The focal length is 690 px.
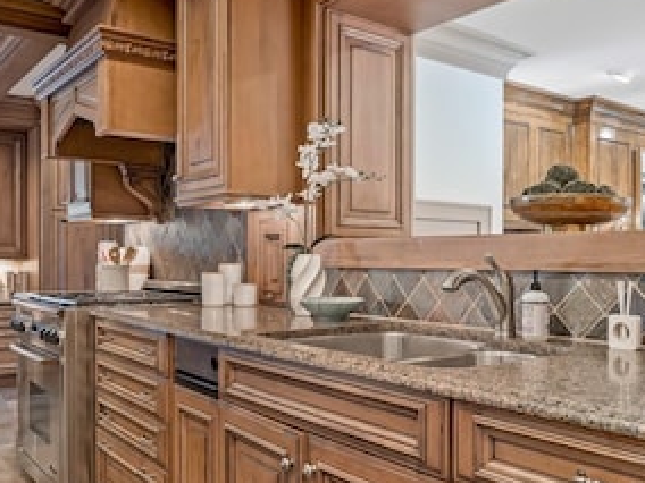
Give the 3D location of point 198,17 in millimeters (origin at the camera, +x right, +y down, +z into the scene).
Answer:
(-508, -944, 3008)

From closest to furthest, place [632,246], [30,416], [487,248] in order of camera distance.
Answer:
[632,246], [487,248], [30,416]

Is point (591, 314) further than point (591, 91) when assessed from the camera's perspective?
No

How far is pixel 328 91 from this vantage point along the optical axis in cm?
284

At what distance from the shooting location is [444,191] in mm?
3709

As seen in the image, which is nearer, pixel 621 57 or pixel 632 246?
pixel 632 246

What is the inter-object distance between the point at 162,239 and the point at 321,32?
188 centimetres

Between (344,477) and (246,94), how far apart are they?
1.78 meters

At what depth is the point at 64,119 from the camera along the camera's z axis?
12.7 ft

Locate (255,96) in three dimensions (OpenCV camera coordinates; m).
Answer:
(-0.26, -0.59, 2.86)

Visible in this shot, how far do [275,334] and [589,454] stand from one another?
3.71 ft

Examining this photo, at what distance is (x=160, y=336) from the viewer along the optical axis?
2415 millimetres

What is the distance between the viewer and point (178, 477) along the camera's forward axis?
229 cm

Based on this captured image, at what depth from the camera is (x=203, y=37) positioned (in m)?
2.98

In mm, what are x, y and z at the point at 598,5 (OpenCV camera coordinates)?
(1310, -1112, 3181)

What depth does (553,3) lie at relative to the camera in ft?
10.5

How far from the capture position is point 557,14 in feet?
10.8

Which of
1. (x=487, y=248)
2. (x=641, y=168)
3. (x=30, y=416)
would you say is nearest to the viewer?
(x=487, y=248)

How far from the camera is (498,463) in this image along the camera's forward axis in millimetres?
1139

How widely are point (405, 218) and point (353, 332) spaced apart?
960 millimetres

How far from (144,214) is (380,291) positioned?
2.10 meters

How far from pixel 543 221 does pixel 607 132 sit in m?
2.60
